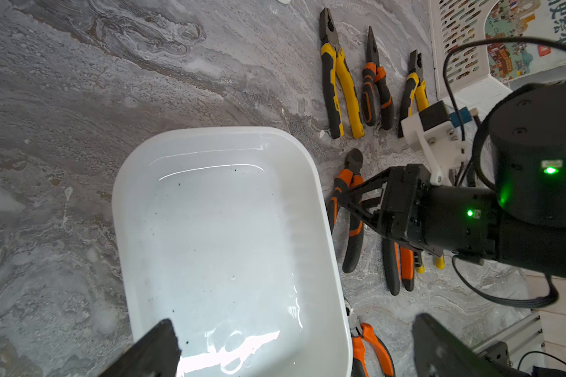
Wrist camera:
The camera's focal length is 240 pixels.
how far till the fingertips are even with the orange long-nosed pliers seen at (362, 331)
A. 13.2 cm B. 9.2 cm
A
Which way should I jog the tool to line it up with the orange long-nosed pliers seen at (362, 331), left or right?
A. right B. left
A
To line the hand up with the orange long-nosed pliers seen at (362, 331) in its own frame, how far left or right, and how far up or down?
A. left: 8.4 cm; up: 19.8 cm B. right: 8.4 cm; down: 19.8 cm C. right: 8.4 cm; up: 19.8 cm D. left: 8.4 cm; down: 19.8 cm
B
